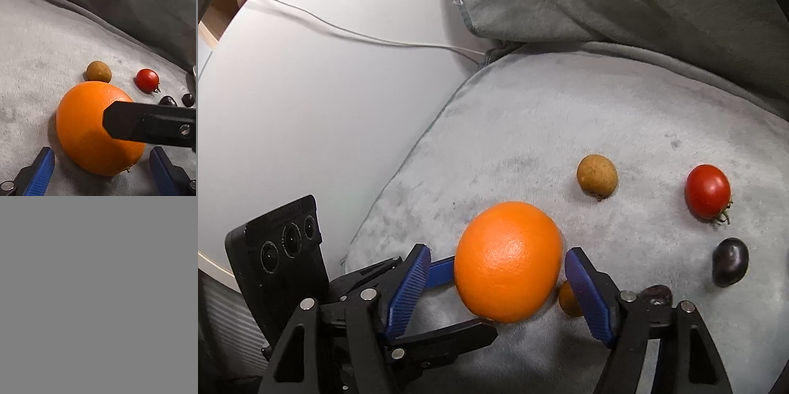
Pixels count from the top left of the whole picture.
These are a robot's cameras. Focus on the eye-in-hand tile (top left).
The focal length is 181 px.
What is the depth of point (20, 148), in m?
0.118
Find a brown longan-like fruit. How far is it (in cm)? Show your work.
Position in the image: (98, 72)
Opposite edges: (86, 70), (111, 72)
Size in the image = sqrt((111 - 86)**2 + (72 - 70)**2) = 25 px
Actual size ~ 2.9 cm
Distance from the camera = focal length * actual size / size in the image = 181 * 2.9 / 25 = 21.0 cm
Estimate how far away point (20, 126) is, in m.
0.128
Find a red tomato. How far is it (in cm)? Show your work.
Position in the image: (147, 80)
Opposite edges: (145, 68), (148, 94)
Size in the image = sqrt((148 - 145)**2 + (94 - 68)**2) = 26 px
Actual size ~ 3.6 cm
Distance from the camera = focal length * actual size / size in the image = 181 * 3.6 / 26 = 25.1 cm
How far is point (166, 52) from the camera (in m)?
0.377
